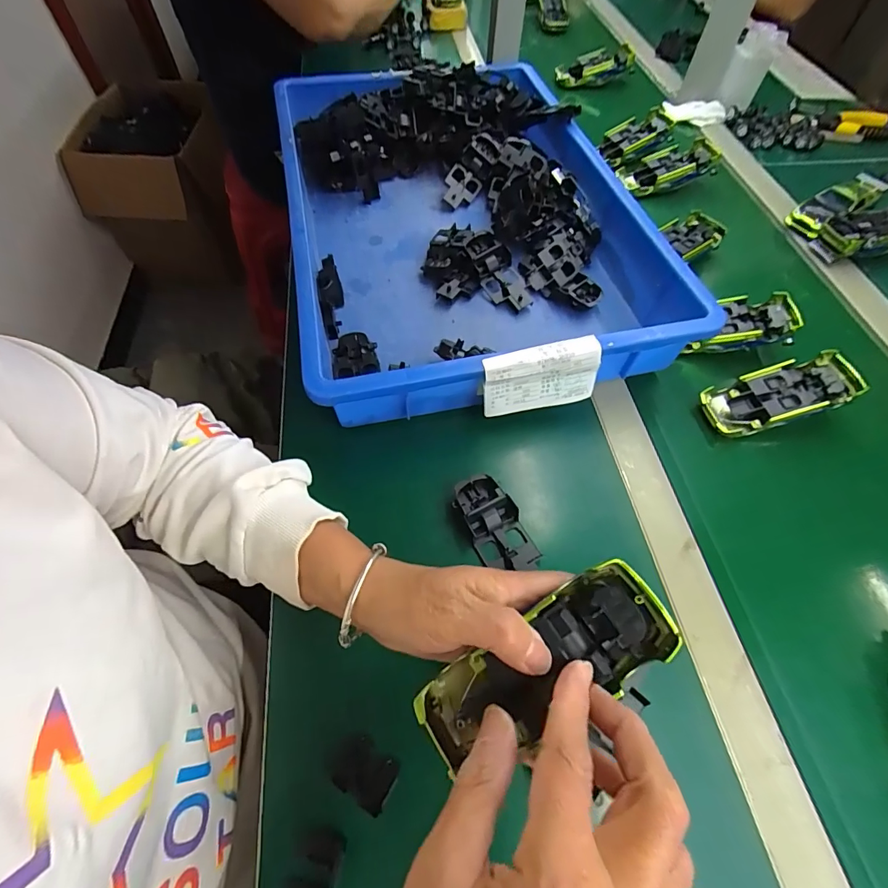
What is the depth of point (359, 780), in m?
0.273
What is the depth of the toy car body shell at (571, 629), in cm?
22.5
